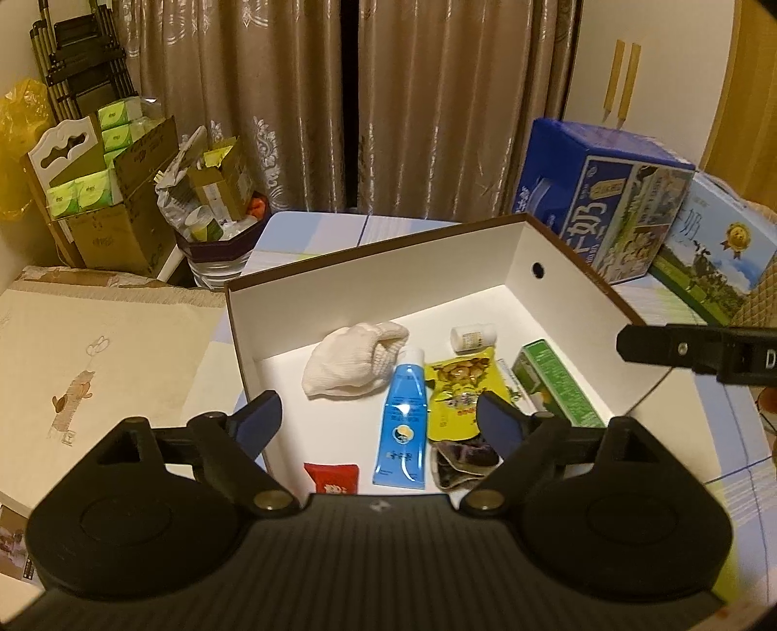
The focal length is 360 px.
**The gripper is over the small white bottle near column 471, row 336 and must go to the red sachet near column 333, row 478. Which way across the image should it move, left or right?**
Left.

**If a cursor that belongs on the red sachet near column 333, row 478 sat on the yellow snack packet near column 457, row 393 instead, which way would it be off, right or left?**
Right.

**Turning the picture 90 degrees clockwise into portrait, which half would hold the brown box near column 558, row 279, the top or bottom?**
Bottom.

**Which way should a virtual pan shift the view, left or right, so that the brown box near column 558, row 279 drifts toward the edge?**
Left.

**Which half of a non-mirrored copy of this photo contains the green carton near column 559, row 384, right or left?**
Right.

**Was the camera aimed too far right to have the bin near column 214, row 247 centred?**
Yes.

